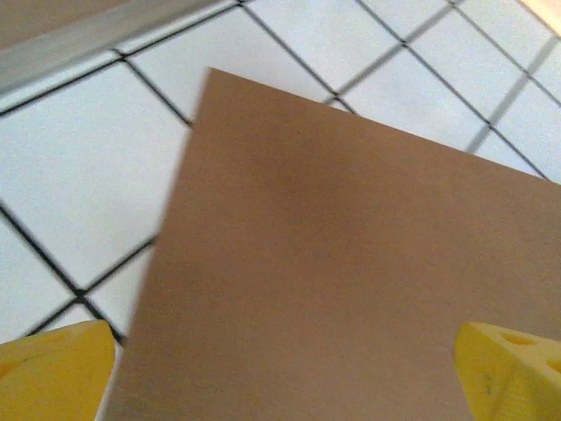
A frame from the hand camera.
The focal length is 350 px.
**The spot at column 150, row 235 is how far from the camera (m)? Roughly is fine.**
0.17 metres

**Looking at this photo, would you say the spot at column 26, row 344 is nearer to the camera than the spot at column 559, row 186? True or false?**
true

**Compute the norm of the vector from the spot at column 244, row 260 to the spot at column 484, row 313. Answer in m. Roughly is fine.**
0.15 metres

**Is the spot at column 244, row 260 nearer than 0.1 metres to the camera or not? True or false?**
false

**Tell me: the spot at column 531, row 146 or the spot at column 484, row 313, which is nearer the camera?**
the spot at column 484, row 313

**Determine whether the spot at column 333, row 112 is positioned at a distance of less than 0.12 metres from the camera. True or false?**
false

